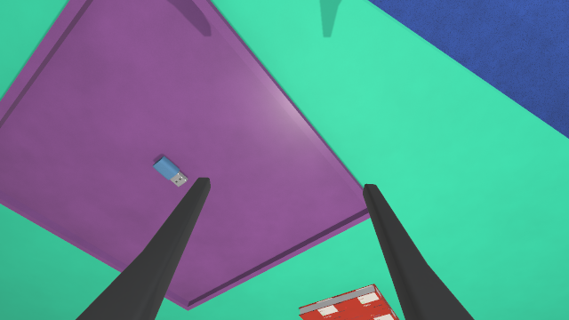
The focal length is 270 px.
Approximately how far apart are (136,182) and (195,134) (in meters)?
0.089

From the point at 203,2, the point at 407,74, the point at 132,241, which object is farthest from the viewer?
the point at 132,241

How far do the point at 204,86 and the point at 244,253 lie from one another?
20.6 cm

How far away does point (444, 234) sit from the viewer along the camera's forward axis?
0.306 meters

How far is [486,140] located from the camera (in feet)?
0.795

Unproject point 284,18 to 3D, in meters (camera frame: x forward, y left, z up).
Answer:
(0.193, 0.000, 0.103)

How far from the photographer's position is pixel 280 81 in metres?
0.217

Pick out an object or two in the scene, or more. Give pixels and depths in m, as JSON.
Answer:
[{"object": "tray", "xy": [183, 111], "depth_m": 0.229}, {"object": "plug", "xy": [170, 171], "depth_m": 0.251}]

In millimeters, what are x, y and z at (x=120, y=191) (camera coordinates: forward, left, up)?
(277, 171, -33)

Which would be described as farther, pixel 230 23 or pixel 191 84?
pixel 191 84

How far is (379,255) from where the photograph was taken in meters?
0.327

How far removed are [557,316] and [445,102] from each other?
421mm

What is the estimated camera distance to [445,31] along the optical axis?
1018 millimetres

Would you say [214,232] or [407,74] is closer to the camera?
[407,74]

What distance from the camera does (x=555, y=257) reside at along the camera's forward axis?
1.060 feet

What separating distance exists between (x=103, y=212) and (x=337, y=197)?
0.256 meters

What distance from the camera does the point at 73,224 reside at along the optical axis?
303 millimetres

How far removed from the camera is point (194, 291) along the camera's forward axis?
36.7cm
